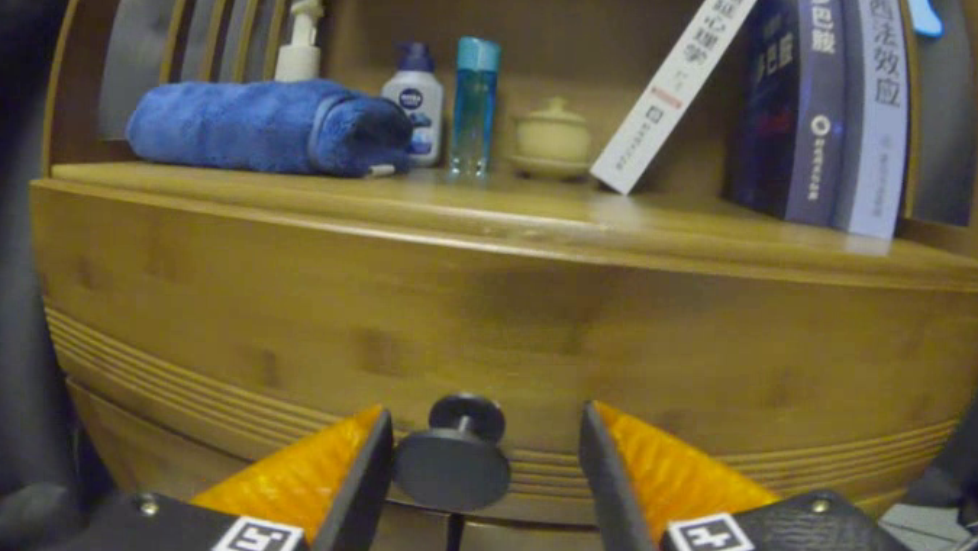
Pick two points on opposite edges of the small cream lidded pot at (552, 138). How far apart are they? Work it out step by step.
Actual span ≈ 6.5 cm
Edge pixels: (515, 138), (590, 138)
Apparent span = 590 - 515 = 75 px
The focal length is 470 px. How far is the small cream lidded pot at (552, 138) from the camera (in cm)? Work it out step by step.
Depth = focal length * actual span / apparent span = 470 * 6.5 / 75 = 40.7 cm
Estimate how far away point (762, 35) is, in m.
0.32
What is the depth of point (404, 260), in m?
0.16
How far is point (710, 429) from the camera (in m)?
0.16
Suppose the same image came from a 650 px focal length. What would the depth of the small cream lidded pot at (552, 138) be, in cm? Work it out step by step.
Depth = focal length * actual span / apparent span = 650 * 6.5 / 75 = 56.3 cm
